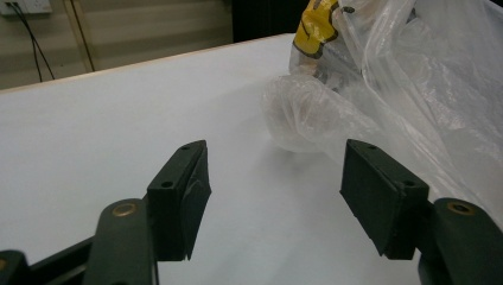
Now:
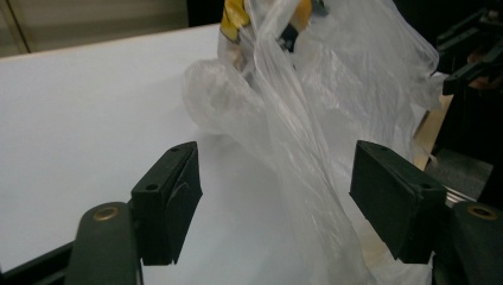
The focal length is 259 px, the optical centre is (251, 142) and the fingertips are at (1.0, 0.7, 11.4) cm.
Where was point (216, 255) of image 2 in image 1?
out of view
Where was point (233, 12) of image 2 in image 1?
[312, 26]
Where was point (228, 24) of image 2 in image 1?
[306, 38]
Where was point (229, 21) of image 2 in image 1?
[308, 35]
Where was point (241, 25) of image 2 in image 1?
[324, 39]
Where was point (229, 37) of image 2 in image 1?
[305, 51]
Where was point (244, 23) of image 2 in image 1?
[329, 36]
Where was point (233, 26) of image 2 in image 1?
[313, 40]
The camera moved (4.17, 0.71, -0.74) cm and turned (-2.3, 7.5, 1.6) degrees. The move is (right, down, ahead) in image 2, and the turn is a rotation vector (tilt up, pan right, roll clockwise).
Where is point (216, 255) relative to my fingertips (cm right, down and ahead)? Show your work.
Match in image 1: out of view, so can't triangulate
Estimated depth ~ 18.6 cm
Right of the camera = (x - centre x) * depth / focal length = (216 - 251) * 18.6 / 259 = -2.5 cm
Down from the camera = (y - centre y) * depth / focal length = (255 - 142) * 18.6 / 259 = 8.1 cm
Offset = (right, down, depth) - fingertips = (-2.5, 8.1, 18.6) - (1.0, 0.7, 11.4) = (-3.5, 7.4, 7.2) cm
If I closed now, would that point be between the fingertips? no
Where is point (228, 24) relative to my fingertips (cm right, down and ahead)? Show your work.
Match in image 1: (306, 38)
Lens distortion: small
Without the rotation = (306, 38) rotated by (2.3, -7.5, -1.6) degrees = (269, 27)
Parallax in x = 269 - 228 = 41 px
Pixels from centre = 269 - 251 = 18 px
Depth = (focal length * move right - pixels from centre * move ahead) / parallax = (259 * 4.17 - 18 * (-0.74)) / 41 = (1080.03 - (-13.32)) / 41 = 1093.35 / 41 = 26.7 cm
Right of the camera ~ -2.4 cm
Down from the camera ~ -12.3 cm
Offset = (right, down, depth) - fingertips = (-2.4, -12.3, 26.7) - (1.0, 0.7, 11.4) = (-3.4, -13.0, 15.3) cm
If I closed now, would that point be between the fingertips? no
